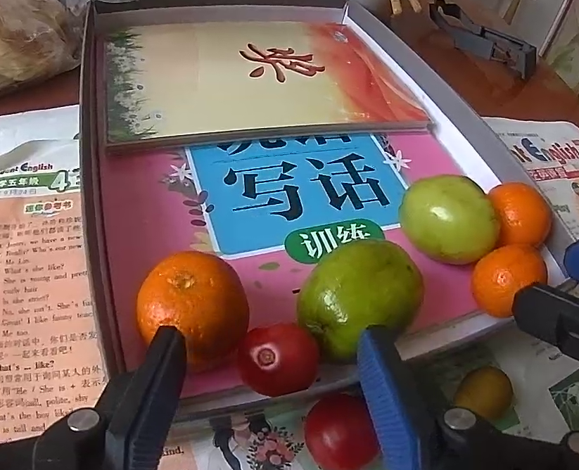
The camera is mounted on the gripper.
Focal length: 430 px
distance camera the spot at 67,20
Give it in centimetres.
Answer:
25.6 cm
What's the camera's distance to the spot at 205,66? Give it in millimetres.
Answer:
262 mm
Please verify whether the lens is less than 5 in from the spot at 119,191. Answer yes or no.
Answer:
no
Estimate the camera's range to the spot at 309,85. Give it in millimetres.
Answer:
267 mm
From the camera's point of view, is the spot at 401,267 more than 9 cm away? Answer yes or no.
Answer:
yes
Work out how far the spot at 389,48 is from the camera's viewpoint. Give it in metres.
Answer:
0.314 m
